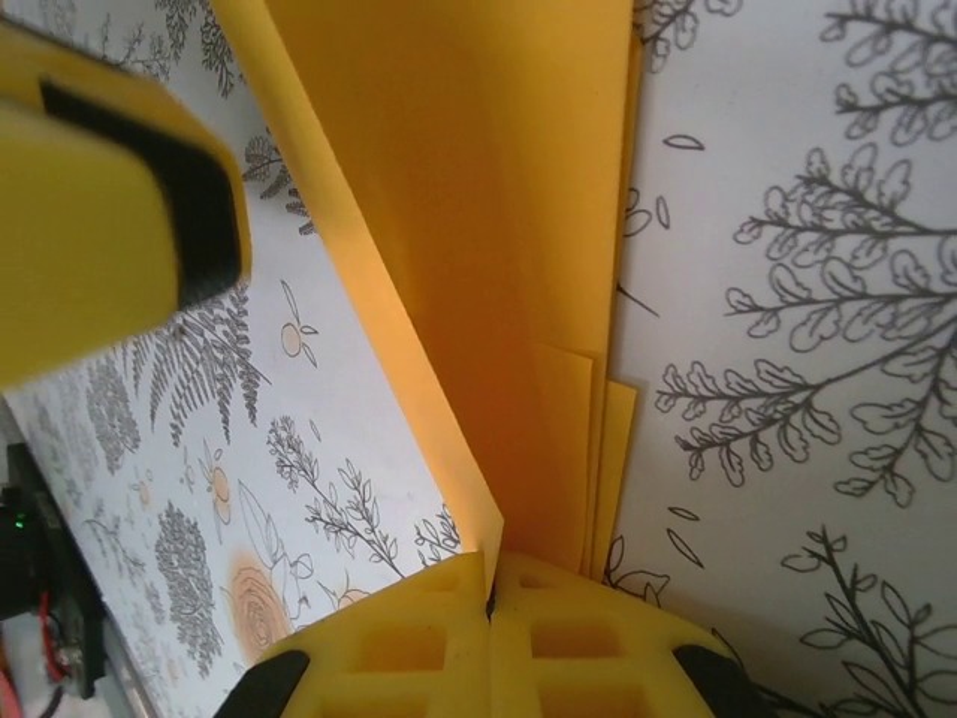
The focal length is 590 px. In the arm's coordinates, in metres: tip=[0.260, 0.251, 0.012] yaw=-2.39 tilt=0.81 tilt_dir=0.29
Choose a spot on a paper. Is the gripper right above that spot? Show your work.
Paper: pixel (479, 196)
Where the gripper would land: (504, 573)
Gap right in the picture ≈ 0.000 m
Gap up in the picture ≈ 0.060 m
Picture right, in the arm's axes = (cos(yaw), sin(yaw)) = (cos(-2.39), sin(-2.39)) = (-0.731, -0.683)
Picture up, in the arm's axes = (-sin(yaw), cos(yaw)) = (0.683, -0.731)
Move = gap right × picture right + gap up × picture up = 0.000 × (-0.731, -0.683) + 0.060 × (0.683, -0.731) = (0.041, -0.044) m
New position = tip + move = (0.260, 0.251) + (0.041, -0.044) = (0.301, 0.207) m
Distance to move = √(0.041² + (-0.044)²) = 0.060 m
Lined up (within 0.02 m)? 0.060 ≥ 0.02, so no
